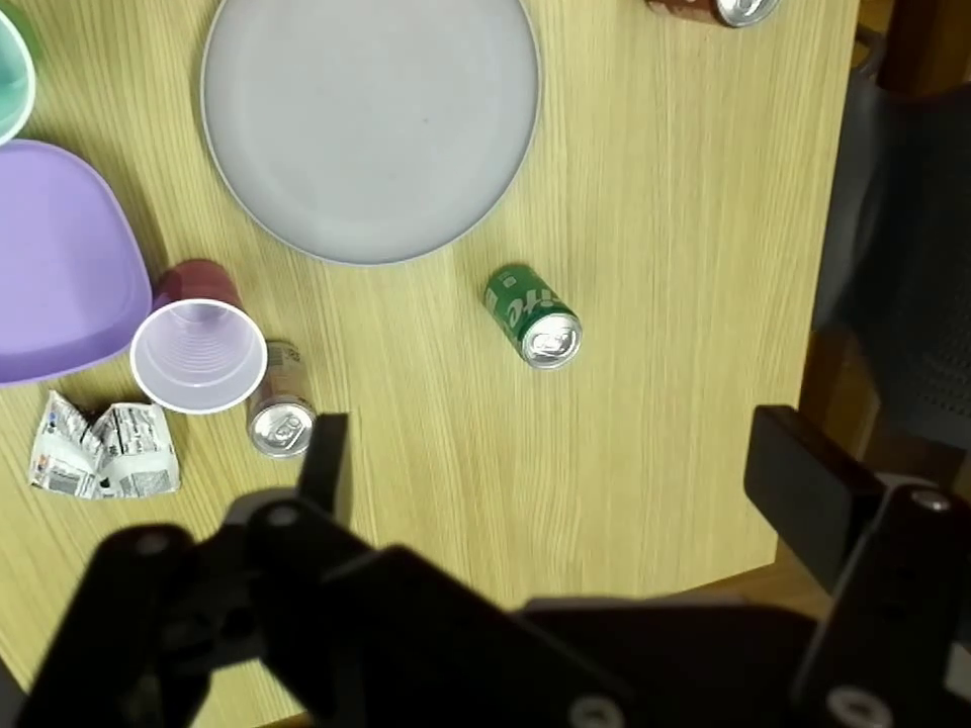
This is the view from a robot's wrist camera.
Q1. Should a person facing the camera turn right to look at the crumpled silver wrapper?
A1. yes

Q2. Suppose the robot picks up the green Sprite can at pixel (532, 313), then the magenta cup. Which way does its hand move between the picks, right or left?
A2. left

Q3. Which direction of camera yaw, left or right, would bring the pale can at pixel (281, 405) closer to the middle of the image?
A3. left

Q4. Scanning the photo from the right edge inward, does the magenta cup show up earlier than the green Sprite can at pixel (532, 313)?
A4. no

